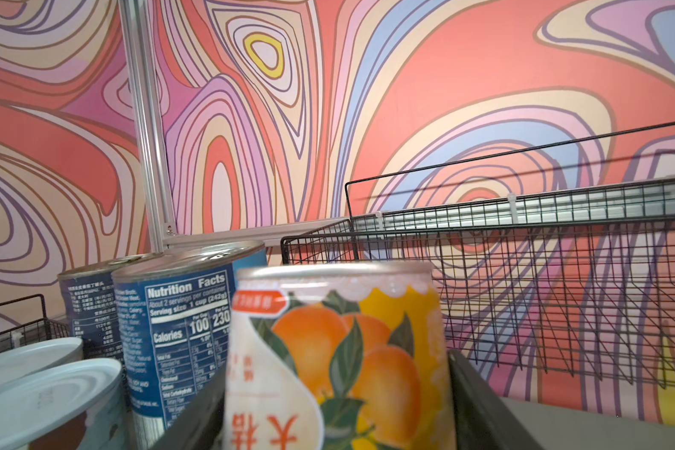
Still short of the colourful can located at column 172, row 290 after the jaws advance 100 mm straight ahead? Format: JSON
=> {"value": false}
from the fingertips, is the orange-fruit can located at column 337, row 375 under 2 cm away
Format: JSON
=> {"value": false}
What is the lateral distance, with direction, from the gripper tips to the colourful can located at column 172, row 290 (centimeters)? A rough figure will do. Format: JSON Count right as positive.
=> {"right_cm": -8}
